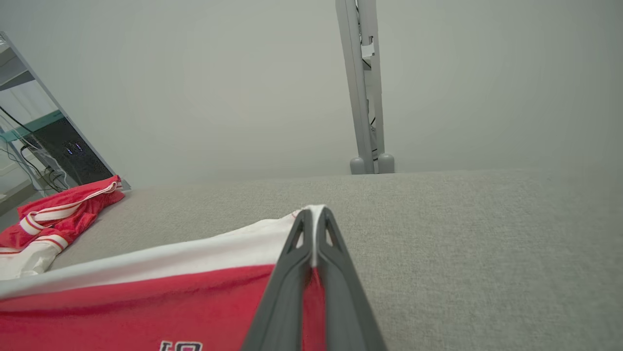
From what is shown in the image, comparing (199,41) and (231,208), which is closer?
(231,208)

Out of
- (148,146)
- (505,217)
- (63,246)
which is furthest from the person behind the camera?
(148,146)

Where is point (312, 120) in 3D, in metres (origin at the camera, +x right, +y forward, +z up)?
(0.002, 0.603, 0.187)

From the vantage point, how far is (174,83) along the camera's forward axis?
63.9cm

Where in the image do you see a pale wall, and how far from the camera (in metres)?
[194, 73], 0.608 metres

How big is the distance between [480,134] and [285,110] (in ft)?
1.484

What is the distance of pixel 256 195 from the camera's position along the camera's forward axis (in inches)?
14.52

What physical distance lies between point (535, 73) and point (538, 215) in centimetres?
37.0

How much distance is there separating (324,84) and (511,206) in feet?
1.430

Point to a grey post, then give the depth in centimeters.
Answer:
(362, 98), 54.5 centimeters

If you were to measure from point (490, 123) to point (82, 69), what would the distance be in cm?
111.1

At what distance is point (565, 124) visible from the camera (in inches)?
17.95

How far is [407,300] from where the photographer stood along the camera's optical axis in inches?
7.33

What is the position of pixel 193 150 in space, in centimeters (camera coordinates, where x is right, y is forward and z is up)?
(-38.1, 77.2, 14.0)

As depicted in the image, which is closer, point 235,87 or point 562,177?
point 562,177

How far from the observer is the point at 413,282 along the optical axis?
196 millimetres

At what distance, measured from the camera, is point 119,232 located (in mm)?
371

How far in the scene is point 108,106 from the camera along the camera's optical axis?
0.751 meters

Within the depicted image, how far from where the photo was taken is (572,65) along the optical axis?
1.308ft
